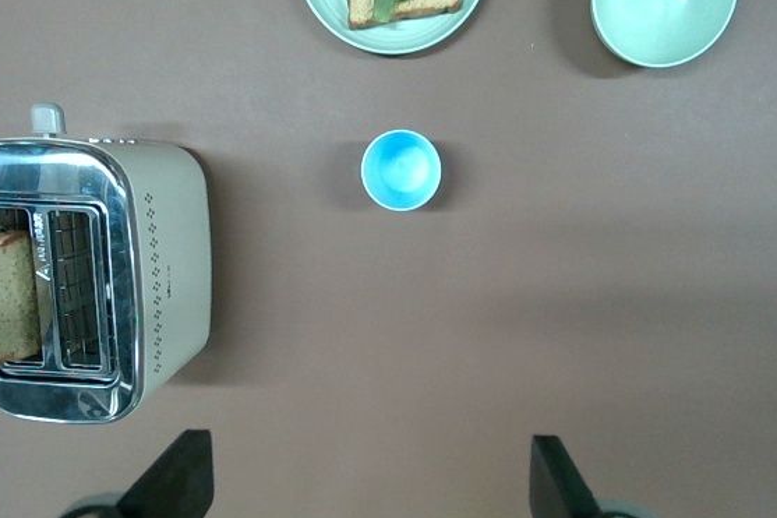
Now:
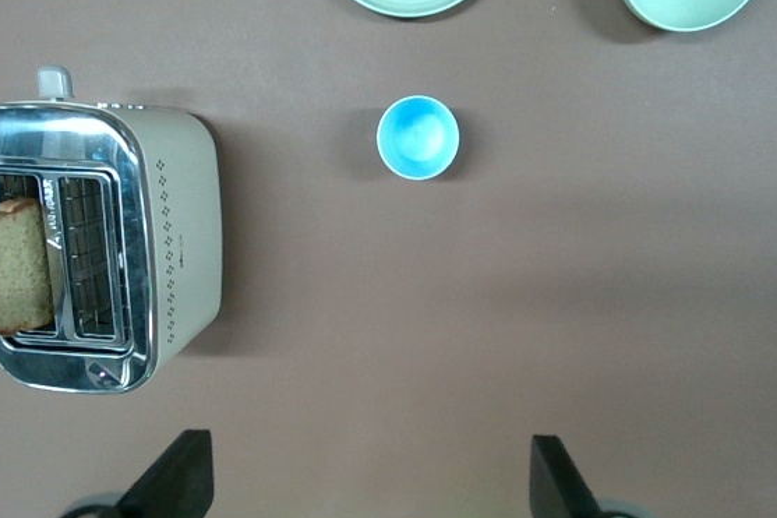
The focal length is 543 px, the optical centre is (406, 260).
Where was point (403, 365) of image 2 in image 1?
[391, 393]
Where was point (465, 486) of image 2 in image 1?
[454, 516]
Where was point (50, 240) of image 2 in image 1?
[40, 272]
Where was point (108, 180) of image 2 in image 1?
[96, 213]
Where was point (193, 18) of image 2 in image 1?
[185, 56]
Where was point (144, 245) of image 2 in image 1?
[131, 276]
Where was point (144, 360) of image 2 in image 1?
[130, 390]
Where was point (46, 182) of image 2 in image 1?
[36, 215]
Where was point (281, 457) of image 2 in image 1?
[269, 487]
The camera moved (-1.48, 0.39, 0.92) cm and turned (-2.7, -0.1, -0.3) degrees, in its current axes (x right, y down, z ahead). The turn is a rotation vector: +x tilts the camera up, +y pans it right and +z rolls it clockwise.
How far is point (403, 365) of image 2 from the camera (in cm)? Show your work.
Same point in image 1: (391, 393)
Lens distortion: small
Without the rotation = (391, 393) rotated by (2.7, 0.1, 0.3) degrees = (391, 366)
Parallax in x = 391 - 403 = -12 px
Pixels from centre = 391 - 406 = -15 px
Depth = (focal length * move right - pixels from centre * move ahead) / parallax = (543 * (-1.48) - (-15) * 0.92) / (-12) = (-803.64 - (-13.8)) / (-12) = -789.84 / (-12) = 65.8 cm
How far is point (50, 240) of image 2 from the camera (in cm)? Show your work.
Same point in image 1: (40, 272)
Lens distortion: small
Without the rotation = (40, 272) rotated by (2.7, 0.1, 0.3) degrees = (41, 244)
Parallax in x = 41 - 50 = -9 px, too small to triangulate
Depth ~ 44.4 cm
